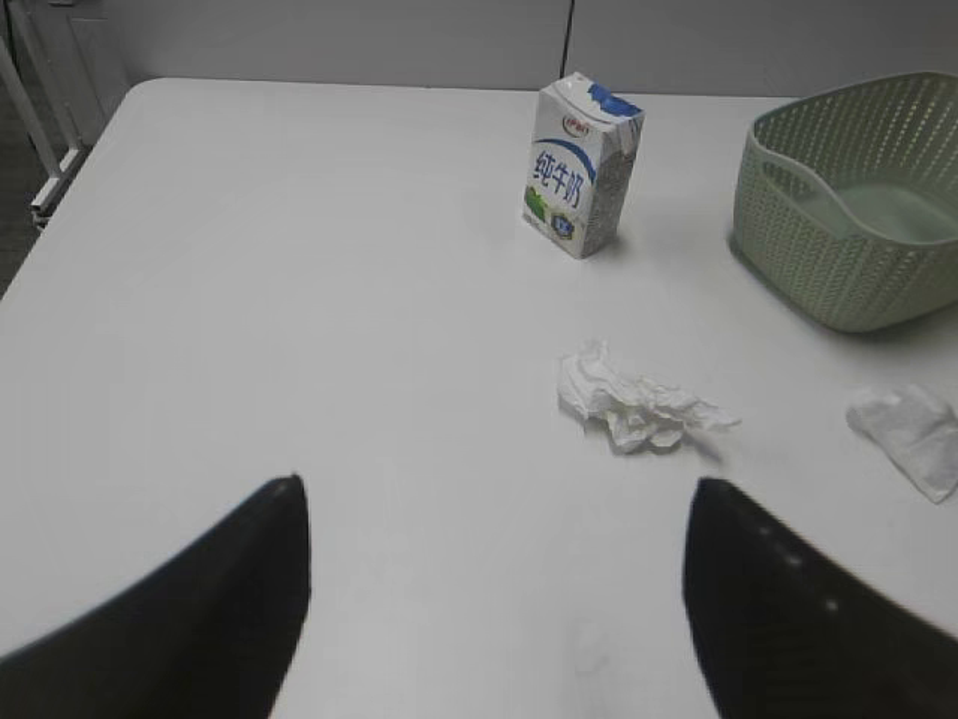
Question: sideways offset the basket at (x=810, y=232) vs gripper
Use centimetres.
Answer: right by 19.2 cm

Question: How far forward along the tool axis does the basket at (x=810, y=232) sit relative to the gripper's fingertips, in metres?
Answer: 0.333 m

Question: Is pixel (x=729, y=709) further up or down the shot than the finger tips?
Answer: down

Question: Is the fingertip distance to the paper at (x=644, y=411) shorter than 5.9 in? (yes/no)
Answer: no

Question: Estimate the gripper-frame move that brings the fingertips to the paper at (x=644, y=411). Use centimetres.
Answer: right by 8.3 cm / down by 10.5 cm / forward by 24.8 cm

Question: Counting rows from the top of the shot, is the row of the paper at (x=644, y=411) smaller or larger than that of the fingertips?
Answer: smaller

